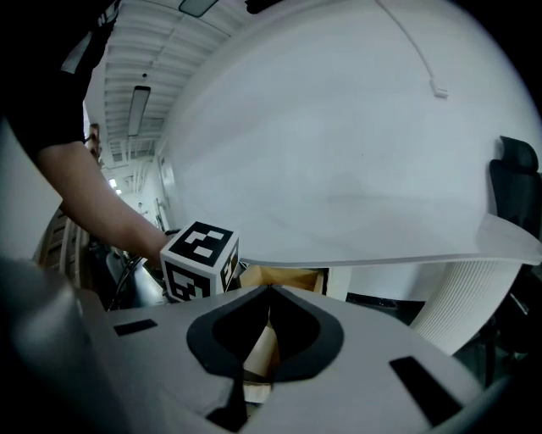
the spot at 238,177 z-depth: 0.951 metres.
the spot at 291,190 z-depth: 0.763 metres.
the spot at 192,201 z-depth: 1.460 metres.
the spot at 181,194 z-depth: 1.587 metres.
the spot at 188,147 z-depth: 1.199 metres.
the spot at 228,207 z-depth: 1.121 metres.
